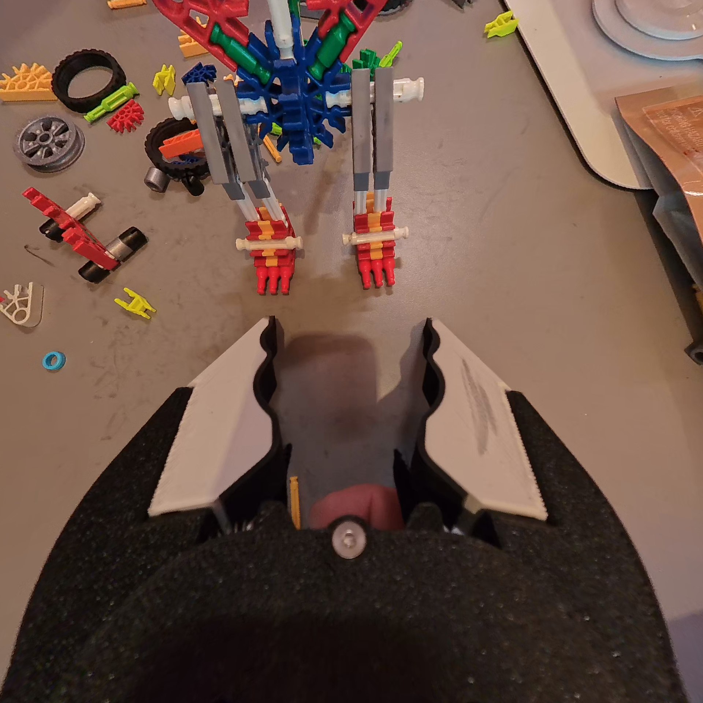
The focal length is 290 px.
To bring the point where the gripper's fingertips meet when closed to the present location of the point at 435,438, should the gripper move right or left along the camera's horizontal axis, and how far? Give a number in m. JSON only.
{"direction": "right", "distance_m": 0.021}

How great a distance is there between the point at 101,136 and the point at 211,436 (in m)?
0.229

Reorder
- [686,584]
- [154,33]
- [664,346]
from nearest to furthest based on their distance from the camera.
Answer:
[686,584], [664,346], [154,33]

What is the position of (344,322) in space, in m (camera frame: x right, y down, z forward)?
(-0.004, -0.015, 0.155)

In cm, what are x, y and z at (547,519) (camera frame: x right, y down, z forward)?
(3.9, 3.4, 5.9)

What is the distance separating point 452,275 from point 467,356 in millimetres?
69

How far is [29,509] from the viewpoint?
14.1 cm

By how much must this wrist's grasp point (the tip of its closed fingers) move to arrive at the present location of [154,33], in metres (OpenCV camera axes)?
(-0.136, -0.205, 0.051)

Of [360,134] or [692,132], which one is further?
[692,132]

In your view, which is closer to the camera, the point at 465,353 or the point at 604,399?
the point at 465,353

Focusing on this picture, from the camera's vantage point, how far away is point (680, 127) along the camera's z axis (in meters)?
0.155

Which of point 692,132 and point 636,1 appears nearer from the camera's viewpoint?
point 692,132

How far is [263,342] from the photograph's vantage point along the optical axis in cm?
11.5

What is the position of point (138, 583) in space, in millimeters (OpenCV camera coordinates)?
(-35, 39, 49)

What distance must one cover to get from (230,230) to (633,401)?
0.741 feet

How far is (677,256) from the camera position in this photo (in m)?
0.154

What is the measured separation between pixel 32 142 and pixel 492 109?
0.284 metres

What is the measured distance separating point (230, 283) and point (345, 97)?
103mm

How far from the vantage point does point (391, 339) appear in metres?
0.152

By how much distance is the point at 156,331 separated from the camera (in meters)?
0.158

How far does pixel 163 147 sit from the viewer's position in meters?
0.171

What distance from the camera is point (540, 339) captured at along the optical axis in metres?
0.148

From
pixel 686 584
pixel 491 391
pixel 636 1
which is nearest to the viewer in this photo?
pixel 491 391

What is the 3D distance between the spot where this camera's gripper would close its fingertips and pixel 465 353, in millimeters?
63

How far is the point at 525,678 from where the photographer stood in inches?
1.49

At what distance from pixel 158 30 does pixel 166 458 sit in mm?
295

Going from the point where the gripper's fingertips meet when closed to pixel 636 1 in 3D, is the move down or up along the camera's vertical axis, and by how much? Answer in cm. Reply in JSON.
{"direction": "up", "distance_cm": 19.2}
